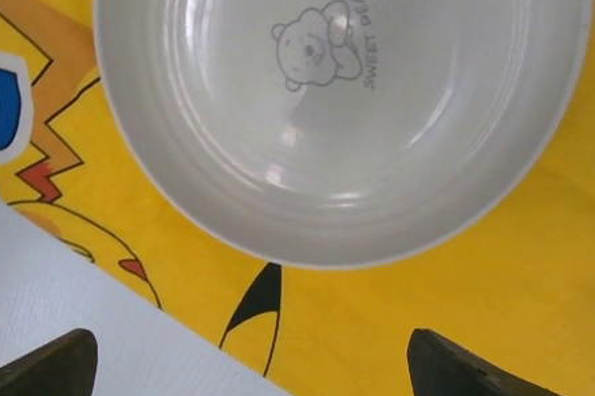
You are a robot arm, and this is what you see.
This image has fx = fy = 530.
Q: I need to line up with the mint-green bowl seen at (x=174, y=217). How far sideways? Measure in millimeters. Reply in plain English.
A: I don't see a mint-green bowl.
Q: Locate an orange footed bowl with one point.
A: The camera can't see the orange footed bowl from here.
